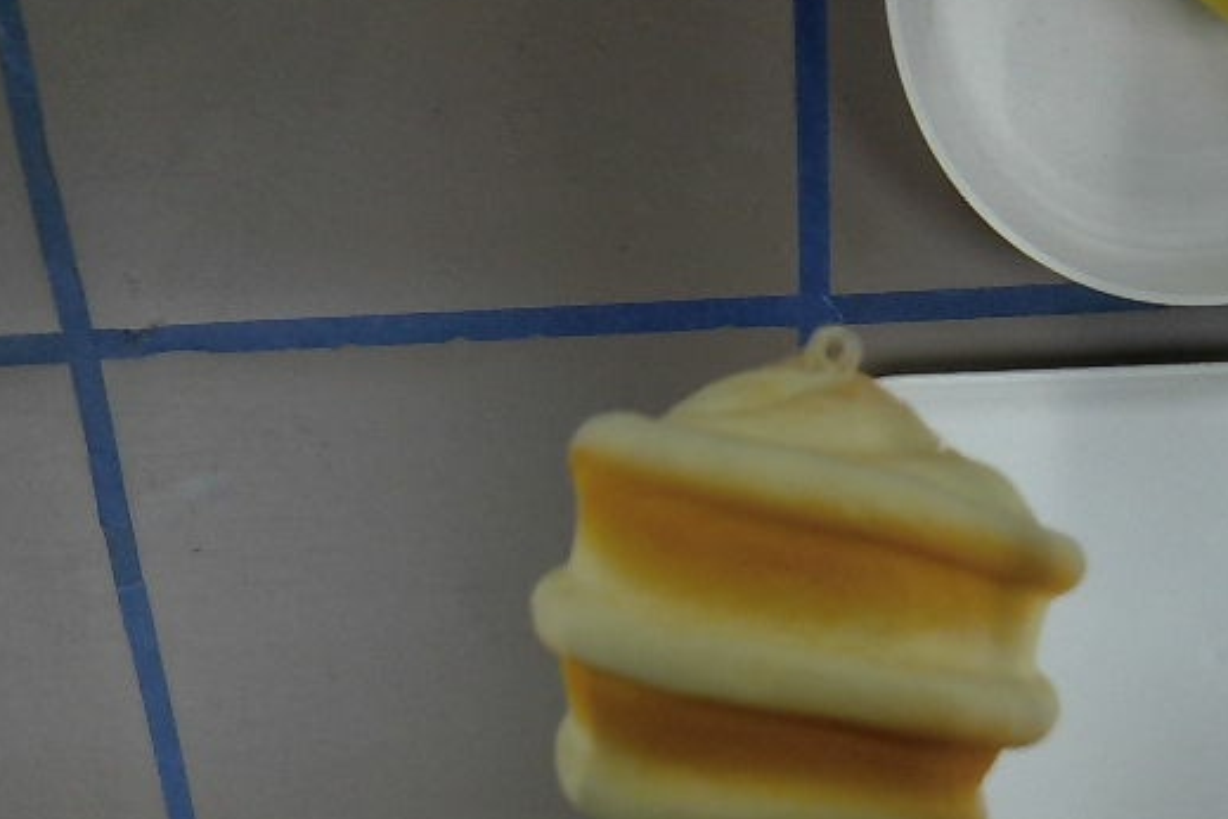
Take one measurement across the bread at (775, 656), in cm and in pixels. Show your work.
Physical size ~ 6.1 cm
Edges: (530, 603), (1055, 717)
Apparent size = sqrt((1055 - 530)**2 + (717 - 603)**2) = 537 px
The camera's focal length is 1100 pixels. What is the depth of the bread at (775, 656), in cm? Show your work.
Depth = focal length * physical size / apparent size = 1100 * 6.1 / 537 = 12.5 cm
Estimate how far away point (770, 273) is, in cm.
35.3
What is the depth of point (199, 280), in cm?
35.1
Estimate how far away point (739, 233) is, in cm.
34.9
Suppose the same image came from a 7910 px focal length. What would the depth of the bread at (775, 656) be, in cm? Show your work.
Depth = focal length * physical size / apparent size = 7910 * 6.1 / 537 = 89.9 cm
